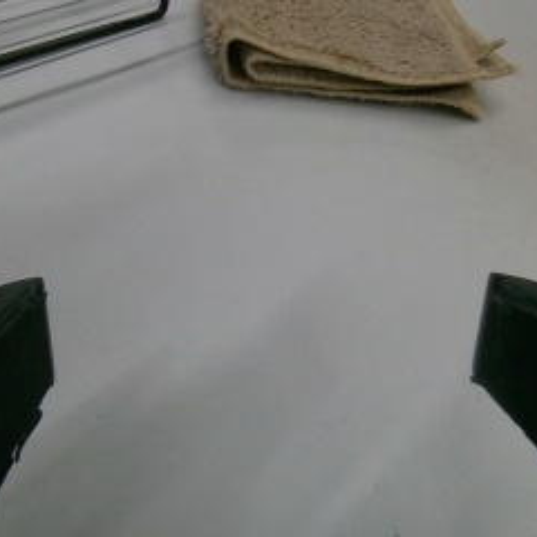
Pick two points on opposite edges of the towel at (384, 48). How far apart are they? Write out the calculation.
True size ≈ 13.6 cm
Endpoints: (205, 26), (514, 65)
Size in the image = √((514 - 205)² + (65 - 26)²) = 311 px
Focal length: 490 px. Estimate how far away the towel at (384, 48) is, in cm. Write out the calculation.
Depth = focal length × true size / size in the image = 490 × 13.6 / 311 = 21.4 cm
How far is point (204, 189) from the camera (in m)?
0.172
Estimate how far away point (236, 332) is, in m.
0.139
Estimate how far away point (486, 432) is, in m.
0.130
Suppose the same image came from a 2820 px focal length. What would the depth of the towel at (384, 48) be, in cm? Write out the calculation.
Depth = focal length × true size / size in the image = 2820 × 13.6 / 311 = 123.3 cm
